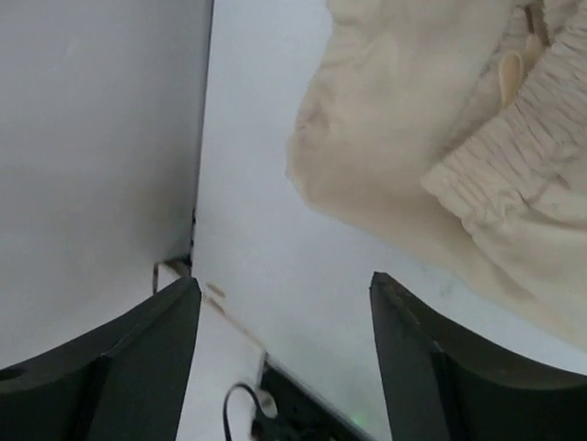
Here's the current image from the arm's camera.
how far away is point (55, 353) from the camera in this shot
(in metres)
Maybe 0.087 metres.

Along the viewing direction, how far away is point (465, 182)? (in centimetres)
25.0 centimetres.

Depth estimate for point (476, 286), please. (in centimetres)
About 28.1 centimetres from the camera.

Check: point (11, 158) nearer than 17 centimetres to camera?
Nope

